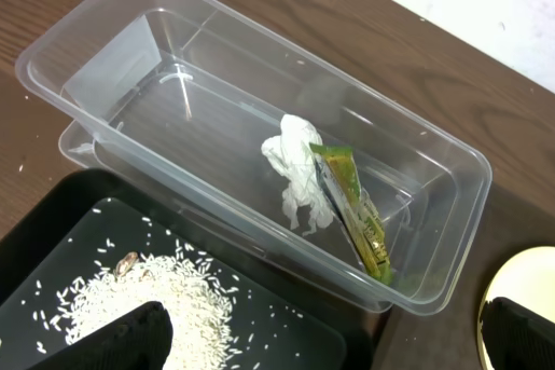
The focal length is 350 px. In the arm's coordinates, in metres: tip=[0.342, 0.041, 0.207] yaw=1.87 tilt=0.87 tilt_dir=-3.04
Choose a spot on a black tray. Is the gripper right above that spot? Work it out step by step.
Black tray: at (289, 345)
Where the gripper would land: (261, 331)
Error right in the picture ~ 0.024 m
Error up in the picture ~ -0.011 m
Picture right, in the arm's axes = (cos(yaw), sin(yaw)) = (cos(1.87), sin(1.87)) = (-0.295, 0.956)
Picture up, in the arm's axes = (-sin(yaw), cos(yaw)) = (-0.956, -0.295)
Move = error right * picture right + error up * picture up = 0.024 * (-0.295, 0.956) + (-0.011) * (-0.956, -0.295) = (0.003, 0.026) m
New position = tip + move = (0.342, 0.041) + (0.003, 0.026) = (0.345, 0.067) m
Distance to move = sqrt(0.003**2 + 0.026**2) = 0.026 m
Lined up (within 0.02 m)? 0.026 >= 0.02, so no
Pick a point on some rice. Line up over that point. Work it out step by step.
Rice: at (149, 291)
Where the gripper would land: (261, 331)
Error right in the picture ~ -0.092 m
Error up in the picture ~ 0.028 m
Picture right, in the arm's axes = (cos(yaw), sin(yaw)) = (cos(1.87), sin(1.87)) = (-0.295, 0.956)
Picture up, in the arm's axes = (-sin(yaw), cos(yaw)) = (-0.956, -0.295)
Move = error right * picture right + error up * picture up = -0.092 * (-0.295, 0.956) + 0.028 * (-0.956, -0.295) = (0.000, -0.096) m
New position = tip + move = (0.342, 0.041) + (0.000, -0.096) = (0.342, -0.055) m
Distance to move = sqrt(0.000**2 + (-0.096)**2) = 0.096 m
Lined up before the move (within 0.02 m)? 0.096 >= 0.02, so no
